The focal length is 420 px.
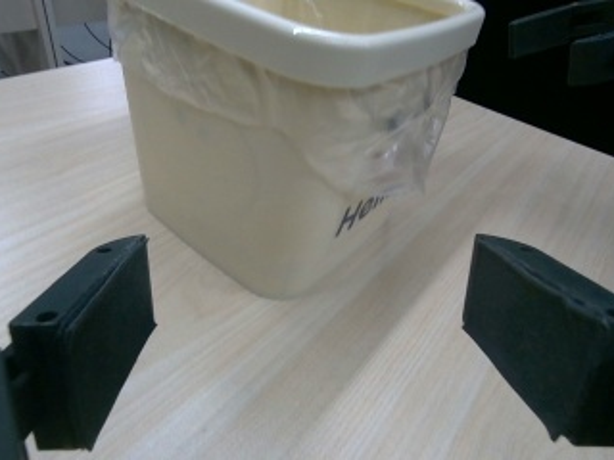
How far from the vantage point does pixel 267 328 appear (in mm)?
229

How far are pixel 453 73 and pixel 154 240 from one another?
7.89 inches

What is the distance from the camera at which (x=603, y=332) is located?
0.065m

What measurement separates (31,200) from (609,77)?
0.360 meters

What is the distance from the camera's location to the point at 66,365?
0.201ft

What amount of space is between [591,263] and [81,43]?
241.7 cm

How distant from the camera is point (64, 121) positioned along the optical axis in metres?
0.356

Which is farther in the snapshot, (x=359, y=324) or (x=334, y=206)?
(x=359, y=324)

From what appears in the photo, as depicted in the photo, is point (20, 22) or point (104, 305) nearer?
point (104, 305)

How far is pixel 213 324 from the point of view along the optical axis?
0.225m

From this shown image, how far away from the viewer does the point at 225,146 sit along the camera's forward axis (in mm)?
199

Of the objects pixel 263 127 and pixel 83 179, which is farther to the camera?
pixel 83 179

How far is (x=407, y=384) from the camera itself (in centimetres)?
22.0

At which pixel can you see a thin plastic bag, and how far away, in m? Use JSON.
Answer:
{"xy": [371, 135], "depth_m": 0.184}

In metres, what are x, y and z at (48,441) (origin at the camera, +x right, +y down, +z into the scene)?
(-0.042, 0.035, 0.065)

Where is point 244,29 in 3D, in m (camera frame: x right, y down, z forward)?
(-0.023, -0.075, 0.153)

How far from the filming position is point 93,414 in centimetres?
6.9

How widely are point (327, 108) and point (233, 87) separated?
0.141 ft
